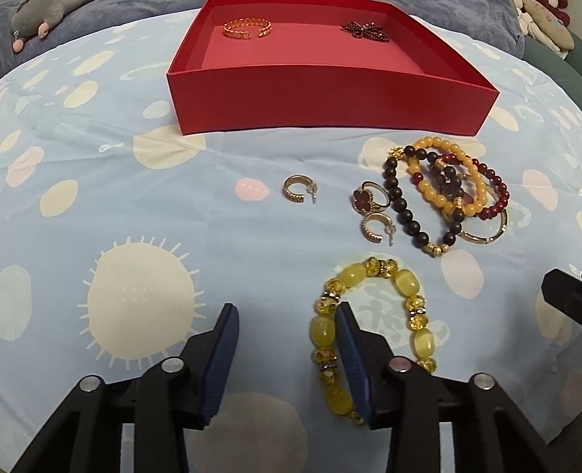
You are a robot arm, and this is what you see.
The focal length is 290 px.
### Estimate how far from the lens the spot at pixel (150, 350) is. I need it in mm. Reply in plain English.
From the viewpoint of this photo, the spot at pixel (150, 350) is 113 millimetres away.

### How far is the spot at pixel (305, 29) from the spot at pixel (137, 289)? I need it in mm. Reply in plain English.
The distance from the spot at pixel (305, 29) to the spot at pixel (137, 289) is 345 millimetres.

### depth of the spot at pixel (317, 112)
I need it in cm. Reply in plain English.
Looking through the camera, the spot at pixel (317, 112) is about 18.0 centimetres away.

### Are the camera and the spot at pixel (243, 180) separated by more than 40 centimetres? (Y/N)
N

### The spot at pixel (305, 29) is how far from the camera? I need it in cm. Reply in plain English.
From the lens, the spot at pixel (305, 29) is about 29.6 centimetres away.

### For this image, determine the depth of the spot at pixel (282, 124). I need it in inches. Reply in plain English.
From the viewpoint of this photo, the spot at pixel (282, 124) is 7.3 inches away.

